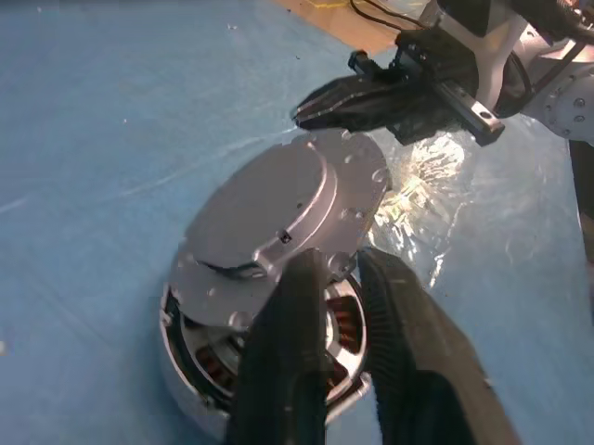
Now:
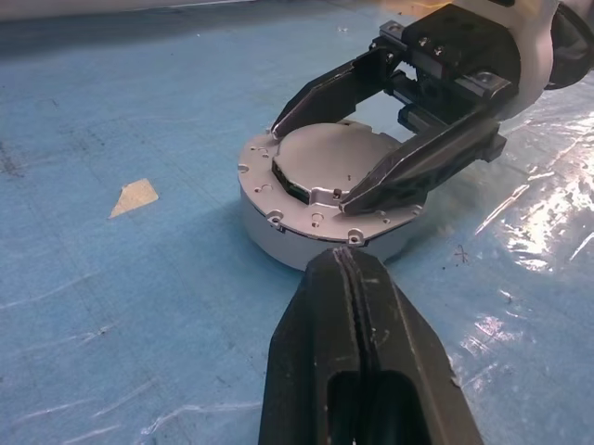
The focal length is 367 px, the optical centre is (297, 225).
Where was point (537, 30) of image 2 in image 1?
moved
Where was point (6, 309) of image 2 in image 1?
out of view
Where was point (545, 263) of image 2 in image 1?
hidden
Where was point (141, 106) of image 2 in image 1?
out of view
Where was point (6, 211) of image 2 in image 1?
out of view
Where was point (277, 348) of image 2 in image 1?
on the gripper
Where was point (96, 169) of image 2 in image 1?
out of view
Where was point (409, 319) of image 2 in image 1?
on the gripper
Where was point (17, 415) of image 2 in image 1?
out of view
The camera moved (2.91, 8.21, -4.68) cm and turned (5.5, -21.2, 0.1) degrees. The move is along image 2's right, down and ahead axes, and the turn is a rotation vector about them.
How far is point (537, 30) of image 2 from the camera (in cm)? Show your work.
Same point in image 1: it moved, so can't triangulate
Depth: about 15.6 cm
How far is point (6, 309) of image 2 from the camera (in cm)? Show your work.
Same point in image 1: out of view, so can't triangulate
Depth: about 15.7 cm
